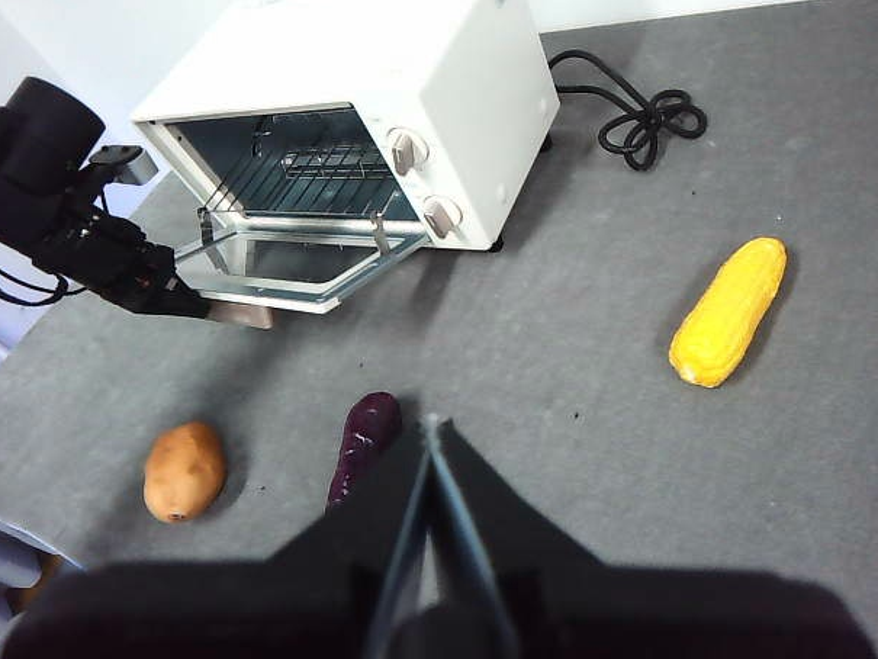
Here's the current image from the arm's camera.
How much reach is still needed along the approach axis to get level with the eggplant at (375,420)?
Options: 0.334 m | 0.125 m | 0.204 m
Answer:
0.334 m
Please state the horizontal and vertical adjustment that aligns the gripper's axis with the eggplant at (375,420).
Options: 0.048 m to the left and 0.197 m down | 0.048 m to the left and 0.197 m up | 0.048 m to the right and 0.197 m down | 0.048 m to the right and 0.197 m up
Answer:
0.048 m to the left and 0.197 m down
